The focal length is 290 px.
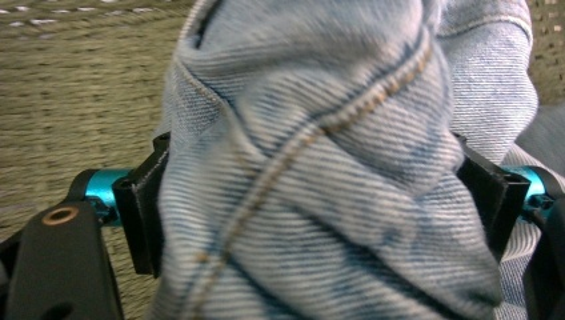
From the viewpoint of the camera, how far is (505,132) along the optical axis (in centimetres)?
11.6

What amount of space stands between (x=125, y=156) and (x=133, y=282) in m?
0.067

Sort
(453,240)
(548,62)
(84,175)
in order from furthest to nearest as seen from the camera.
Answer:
1. (548,62)
2. (84,175)
3. (453,240)

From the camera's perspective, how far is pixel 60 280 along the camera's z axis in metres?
0.050

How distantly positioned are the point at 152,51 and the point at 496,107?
17.6 cm

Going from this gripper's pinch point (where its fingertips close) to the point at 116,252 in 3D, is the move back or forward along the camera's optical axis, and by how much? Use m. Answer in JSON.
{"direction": "forward", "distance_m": 0.039}

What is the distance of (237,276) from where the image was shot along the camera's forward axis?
0.198 ft

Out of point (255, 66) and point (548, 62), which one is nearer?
point (255, 66)

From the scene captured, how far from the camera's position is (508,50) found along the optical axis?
0.110m

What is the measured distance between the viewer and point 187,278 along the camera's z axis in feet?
0.193

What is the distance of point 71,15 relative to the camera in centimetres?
17.1

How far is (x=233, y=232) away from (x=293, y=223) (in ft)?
0.042

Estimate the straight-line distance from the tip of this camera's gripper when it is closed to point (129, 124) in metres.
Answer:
0.111

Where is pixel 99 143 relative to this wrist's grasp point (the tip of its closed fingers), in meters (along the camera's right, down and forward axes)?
(-0.111, -0.016, 0.049)

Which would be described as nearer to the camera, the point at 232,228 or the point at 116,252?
the point at 232,228

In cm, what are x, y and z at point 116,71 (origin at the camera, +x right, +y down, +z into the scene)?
(-9.6, -5.1, 16.7)

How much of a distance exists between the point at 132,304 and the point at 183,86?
0.427 ft

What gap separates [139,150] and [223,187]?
0.120 meters

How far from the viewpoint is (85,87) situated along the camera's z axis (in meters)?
0.165

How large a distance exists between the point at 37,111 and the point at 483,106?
221 mm

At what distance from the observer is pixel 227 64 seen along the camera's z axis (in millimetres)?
72

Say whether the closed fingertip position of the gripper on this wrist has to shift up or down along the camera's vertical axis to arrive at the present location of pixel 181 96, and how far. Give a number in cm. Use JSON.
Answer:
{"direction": "up", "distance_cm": 2.4}

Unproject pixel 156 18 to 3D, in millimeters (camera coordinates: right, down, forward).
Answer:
(-76, -86, 174)

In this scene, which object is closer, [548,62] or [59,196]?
[59,196]

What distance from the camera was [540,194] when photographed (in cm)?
7.8

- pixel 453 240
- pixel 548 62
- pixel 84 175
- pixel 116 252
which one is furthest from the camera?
pixel 548 62

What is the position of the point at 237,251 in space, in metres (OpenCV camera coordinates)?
(-0.009, 0.019, 0.060)
